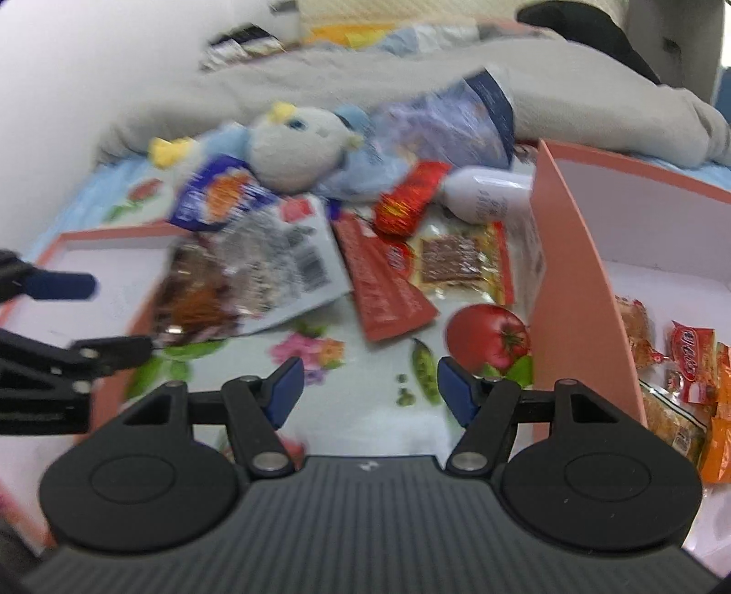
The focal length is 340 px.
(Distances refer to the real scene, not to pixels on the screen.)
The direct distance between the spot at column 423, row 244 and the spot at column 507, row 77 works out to 251 mm.
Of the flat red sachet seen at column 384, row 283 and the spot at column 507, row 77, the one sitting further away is the spot at column 507, row 77.
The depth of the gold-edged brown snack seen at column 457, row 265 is 309 mm.
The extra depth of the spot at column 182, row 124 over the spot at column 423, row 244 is 193 mm.
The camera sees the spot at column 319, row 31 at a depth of 1373 mm.
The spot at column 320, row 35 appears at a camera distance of 1338 mm.
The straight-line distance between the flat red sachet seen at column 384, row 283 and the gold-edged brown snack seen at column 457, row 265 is 76 mm.
